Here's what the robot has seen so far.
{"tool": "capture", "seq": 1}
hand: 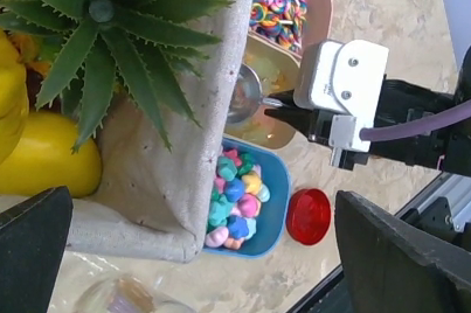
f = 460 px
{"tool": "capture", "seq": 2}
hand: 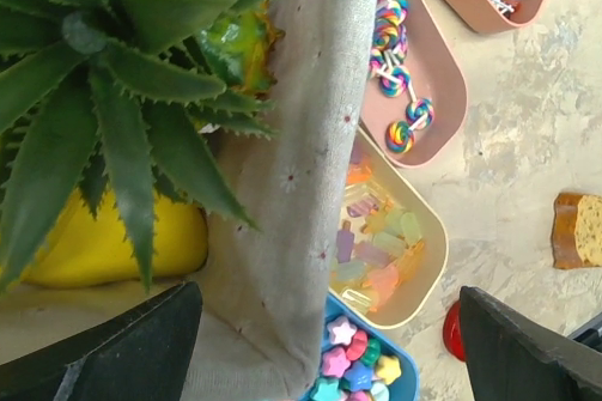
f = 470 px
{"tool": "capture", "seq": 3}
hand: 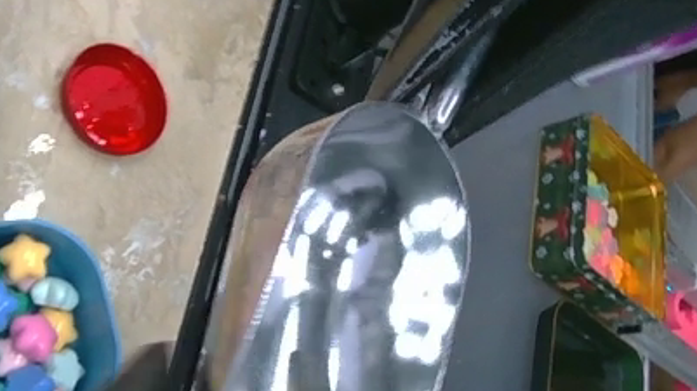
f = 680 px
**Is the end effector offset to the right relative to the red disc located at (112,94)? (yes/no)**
Yes

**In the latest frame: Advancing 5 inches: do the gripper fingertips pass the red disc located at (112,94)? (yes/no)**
No

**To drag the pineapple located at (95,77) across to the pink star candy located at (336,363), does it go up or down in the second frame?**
down

